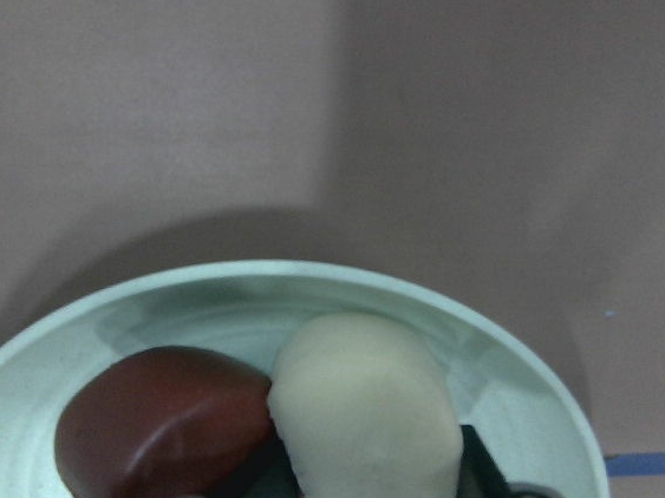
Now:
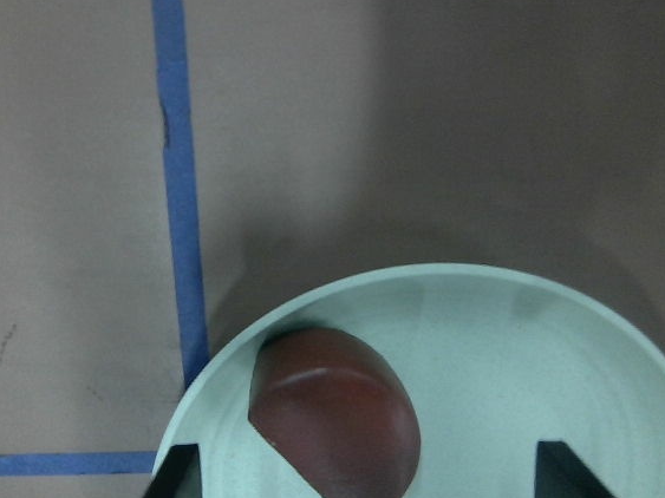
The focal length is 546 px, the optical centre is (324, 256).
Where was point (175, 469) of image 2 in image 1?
on the gripper
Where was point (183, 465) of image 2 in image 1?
on the gripper
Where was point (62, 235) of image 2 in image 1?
out of view
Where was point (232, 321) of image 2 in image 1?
[24, 323]
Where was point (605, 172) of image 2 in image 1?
[497, 135]
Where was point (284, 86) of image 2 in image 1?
[52, 8]
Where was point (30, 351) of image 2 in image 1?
out of view
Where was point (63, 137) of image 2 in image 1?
out of view
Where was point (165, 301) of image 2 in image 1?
out of view
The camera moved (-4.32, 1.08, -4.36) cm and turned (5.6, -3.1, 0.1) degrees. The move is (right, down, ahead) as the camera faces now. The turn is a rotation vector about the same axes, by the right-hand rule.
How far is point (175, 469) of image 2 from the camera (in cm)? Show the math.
Match in image 1: it moves with the camera, so can't triangulate
Estimated depth: about 13.0 cm
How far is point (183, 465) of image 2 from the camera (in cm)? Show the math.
Match in image 1: it moves with the camera, so can't triangulate
Estimated depth: about 13.2 cm
